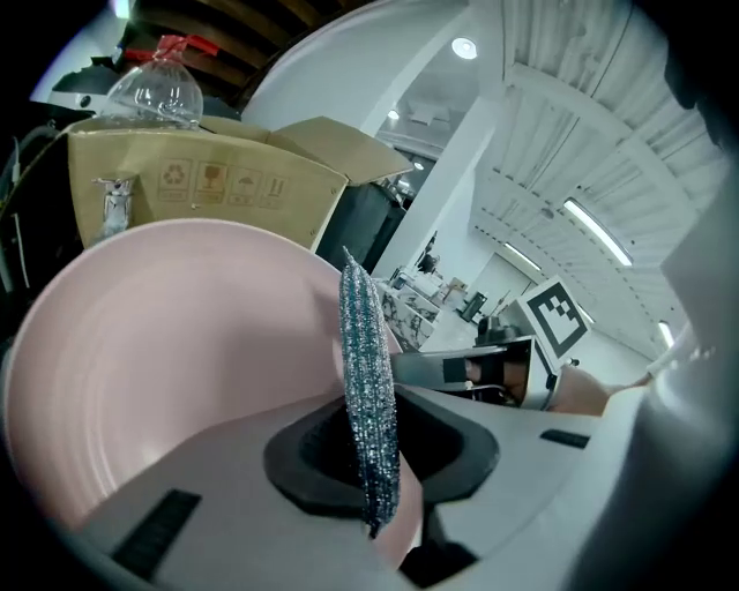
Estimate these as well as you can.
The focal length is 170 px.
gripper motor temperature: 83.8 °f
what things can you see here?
i can see a pink bowl-like container, a glittery ribbed object in the gripper, a cardboard box, a clear plastic bag with a red tie, a black and white square marker and some ceiling lights.
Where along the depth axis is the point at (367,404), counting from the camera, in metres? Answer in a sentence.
The distance from the camera to the point at (367,404) comes out to 0.074m.
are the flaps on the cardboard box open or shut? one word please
open
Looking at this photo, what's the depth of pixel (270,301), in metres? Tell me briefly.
Judging by eye, pixel (270,301) is 0.114m from the camera.
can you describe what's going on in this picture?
a gripper is in front of a big round pink container, with a sparkly teal and silver ribbed object between its fingers. behind that there's a cardboard box with a clear plastic bag on top. the room around it is bright, with white walls, a ribbed white ceiling and a cluttered work area in the back.
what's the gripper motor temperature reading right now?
the gripper motor is reading 83.8 °f.
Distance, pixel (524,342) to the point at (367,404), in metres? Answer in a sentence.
The Euclidean distance from pixel (524,342) to the point at (367,404) measures 0.119m.
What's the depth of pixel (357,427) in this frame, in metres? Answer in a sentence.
Relative to the camera, pixel (357,427) sits at a depth of 0.071m.
